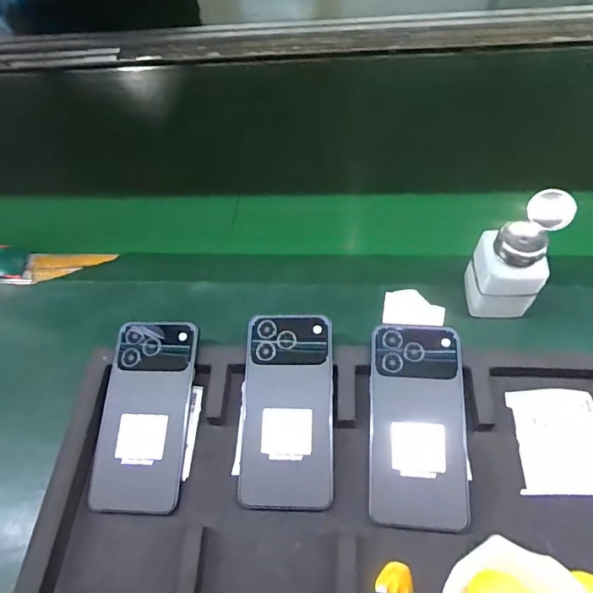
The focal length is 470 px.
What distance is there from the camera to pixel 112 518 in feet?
1.25

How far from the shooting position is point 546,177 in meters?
0.77

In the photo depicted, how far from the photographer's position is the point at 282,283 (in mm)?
496

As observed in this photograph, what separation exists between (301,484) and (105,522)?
163mm

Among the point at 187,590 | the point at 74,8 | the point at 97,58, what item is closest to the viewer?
the point at 187,590

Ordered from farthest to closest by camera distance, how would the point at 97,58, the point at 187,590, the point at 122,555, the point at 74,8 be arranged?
the point at 74,8 → the point at 97,58 → the point at 122,555 → the point at 187,590

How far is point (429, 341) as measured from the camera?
0.41 m

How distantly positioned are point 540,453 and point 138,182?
758mm

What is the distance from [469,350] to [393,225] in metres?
0.23

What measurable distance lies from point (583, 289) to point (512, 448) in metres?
0.20

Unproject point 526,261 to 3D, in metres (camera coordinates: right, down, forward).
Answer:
(0.192, -0.029, 0.391)

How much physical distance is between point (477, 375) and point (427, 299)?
10.5cm

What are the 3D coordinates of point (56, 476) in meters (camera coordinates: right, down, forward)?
(-0.195, 0.145, 0.381)

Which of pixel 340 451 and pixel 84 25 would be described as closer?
pixel 340 451

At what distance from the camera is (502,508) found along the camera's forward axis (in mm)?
365

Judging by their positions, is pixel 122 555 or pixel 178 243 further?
pixel 178 243

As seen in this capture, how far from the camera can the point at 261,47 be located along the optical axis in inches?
30.92

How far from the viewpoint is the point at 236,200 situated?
583mm

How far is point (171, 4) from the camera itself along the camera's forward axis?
1.08 meters

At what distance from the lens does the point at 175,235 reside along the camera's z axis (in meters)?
0.57

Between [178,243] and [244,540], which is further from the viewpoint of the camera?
[178,243]

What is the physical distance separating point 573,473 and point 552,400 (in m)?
0.06

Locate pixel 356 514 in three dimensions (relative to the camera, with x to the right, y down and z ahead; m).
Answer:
(0.047, 0.168, 0.362)
